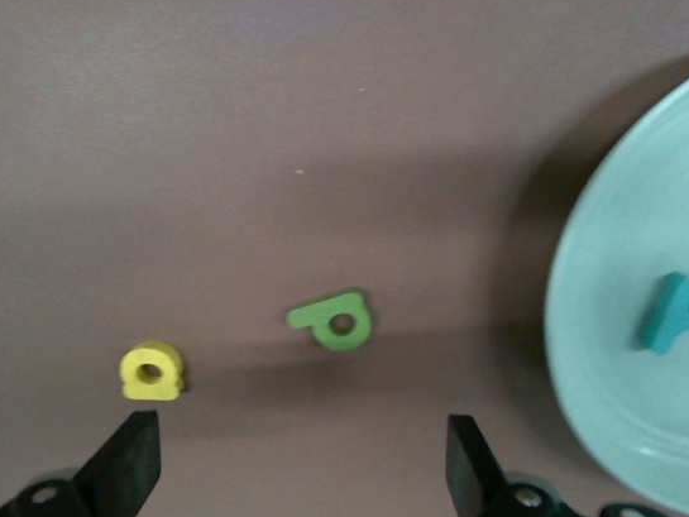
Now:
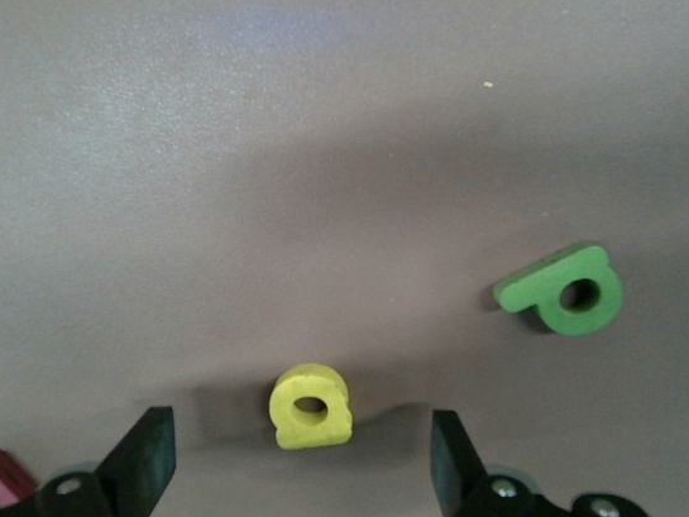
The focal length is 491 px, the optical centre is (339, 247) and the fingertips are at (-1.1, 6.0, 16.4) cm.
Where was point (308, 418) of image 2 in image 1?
[147, 379]
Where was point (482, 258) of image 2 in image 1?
[283, 287]
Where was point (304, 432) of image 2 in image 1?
[142, 389]
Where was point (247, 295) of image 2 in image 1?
[118, 285]
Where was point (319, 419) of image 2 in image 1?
[155, 380]
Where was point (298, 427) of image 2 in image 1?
[139, 384]
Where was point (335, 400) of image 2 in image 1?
[168, 369]
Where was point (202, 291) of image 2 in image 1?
[89, 275]
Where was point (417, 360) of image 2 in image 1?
[233, 350]
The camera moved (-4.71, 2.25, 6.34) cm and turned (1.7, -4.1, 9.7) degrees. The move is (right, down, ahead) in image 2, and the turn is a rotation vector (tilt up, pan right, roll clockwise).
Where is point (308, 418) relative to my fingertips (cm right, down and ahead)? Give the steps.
In image 1: (147, 379)
Lens distortion: small
Corrected for the turn = (147, 379) rotated by (-1.7, 4.1, -9.7) degrees = (210, 419)
Disparity in x = 210 - 308 = -98 px
Pixels from centre = 210 - 339 = -129 px
Depth = (focal length × move right - pixels from centre × move ahead) / disparity = (491 × (-4.71) - (-129) × 6.34) / (-98) = (-2312.61 - (-817.86)) / (-98) = -1494.75 / (-98) = 15.3 cm
Right of the camera = (x - centre x) × depth / focal length = (308 - 339) × 15.3 / 491 = -1.0 cm
Down from the camera = (y - centre y) × depth / focal length = (418 - 247) × 15.3 / 491 = 5.3 cm
From the fingertips = (right, down, depth) - fingertips = (-1.0, 5.3, 15.3) - (-1.1, 6.0, 16.4) = (0.1, -0.7, -1.1) cm
Between the fingers? yes
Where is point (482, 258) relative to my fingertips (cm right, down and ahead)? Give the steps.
In image 1: (283, 287)
Lens distortion: small
Corrected for the turn = (283, 287) rotated by (-1.7, 4.1, -9.7) degrees = (327, 307)
Disparity in x = 327 - 482 = -155 px
Pixels from centre = 327 - 339 = -12 px
Depth = (focal length × move right - pixels from centre × move ahead) / disparity = (491 × (-4.71) - (-12) × 6.34) / (-155) = (-2312.61 - (-76.08)) / (-155) = -2236.53 / (-155) = 14.4 cm
Right of the camera = (x - centre x) × depth / focal length = (482 - 339) × 14.4 / 491 = 4.2 cm
Down from the camera = (y - centre y) × depth / focal length = (258 - 247) × 14.4 / 491 = 0.3 cm
From the fingertips = (right, down, depth) - fingertips = (4.2, 0.3, 14.4) - (-1.1, 6.0, 16.4) = (5.3, -5.7, -2.0) cm
Between the fingers? no
